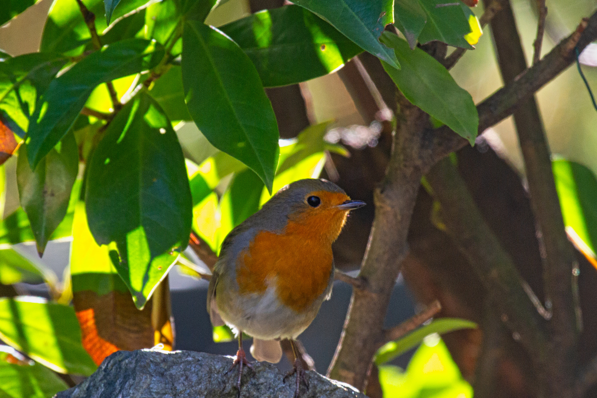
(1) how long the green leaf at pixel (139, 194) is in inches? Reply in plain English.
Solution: Somewhere around 4 inches.
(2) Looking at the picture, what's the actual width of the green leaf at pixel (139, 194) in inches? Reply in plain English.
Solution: The green leaf at pixel (139, 194): about 2 inches.
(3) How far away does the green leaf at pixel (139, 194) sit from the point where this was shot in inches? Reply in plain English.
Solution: Somewhere near 16 inches.
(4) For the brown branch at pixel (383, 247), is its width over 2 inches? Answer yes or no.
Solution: no
